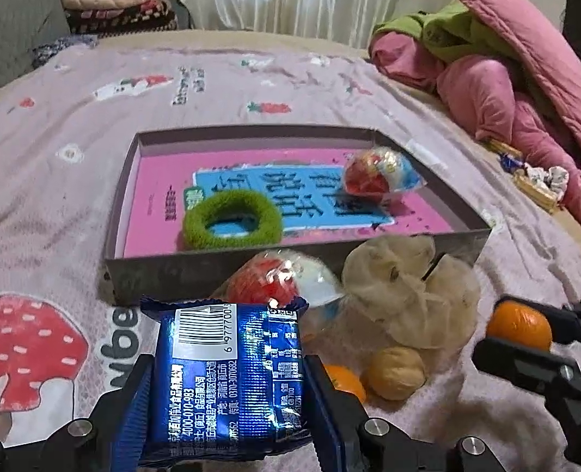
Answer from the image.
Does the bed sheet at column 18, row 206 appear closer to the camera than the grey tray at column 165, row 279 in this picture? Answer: no
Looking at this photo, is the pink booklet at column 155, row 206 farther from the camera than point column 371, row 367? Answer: yes
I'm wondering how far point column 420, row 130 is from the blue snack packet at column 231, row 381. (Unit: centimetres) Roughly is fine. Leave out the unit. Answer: 57
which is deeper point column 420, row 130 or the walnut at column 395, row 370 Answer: point column 420, row 130
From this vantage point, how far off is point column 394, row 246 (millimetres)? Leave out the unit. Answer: 186
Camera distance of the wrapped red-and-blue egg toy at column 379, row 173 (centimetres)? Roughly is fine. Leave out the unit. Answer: 29
